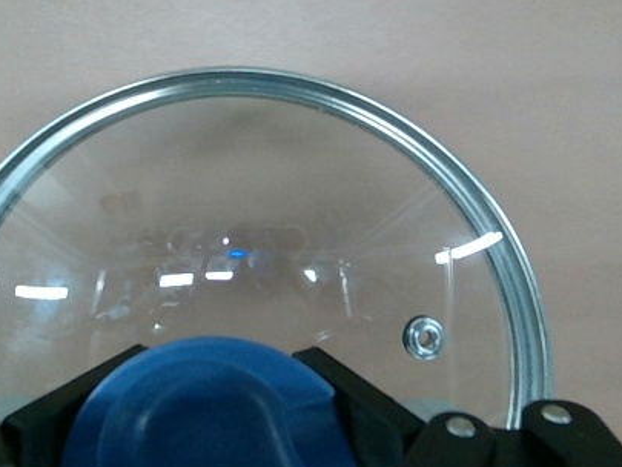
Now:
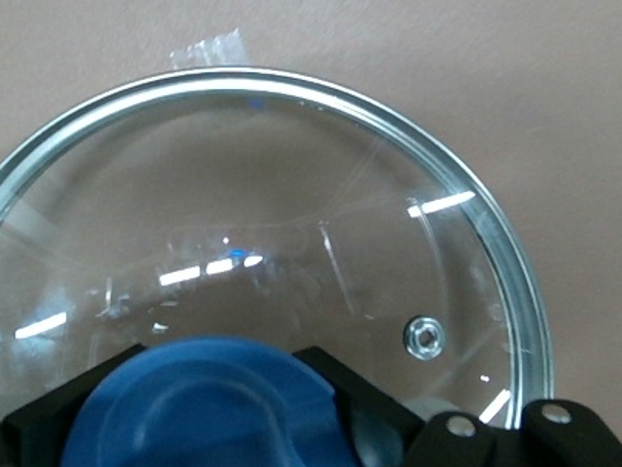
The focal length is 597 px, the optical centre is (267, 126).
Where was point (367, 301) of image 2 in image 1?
moved
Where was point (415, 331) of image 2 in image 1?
moved
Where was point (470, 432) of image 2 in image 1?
on the gripper
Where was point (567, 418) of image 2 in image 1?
on the gripper
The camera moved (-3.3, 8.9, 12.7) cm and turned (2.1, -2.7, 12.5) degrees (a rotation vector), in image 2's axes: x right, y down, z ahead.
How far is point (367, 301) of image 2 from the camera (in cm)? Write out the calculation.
Match in image 1: it moved, so can't triangulate
Estimated depth ≈ 18.8 cm
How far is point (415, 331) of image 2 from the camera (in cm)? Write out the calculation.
Match in image 1: it moved, so can't triangulate
Estimated depth ≈ 18.9 cm
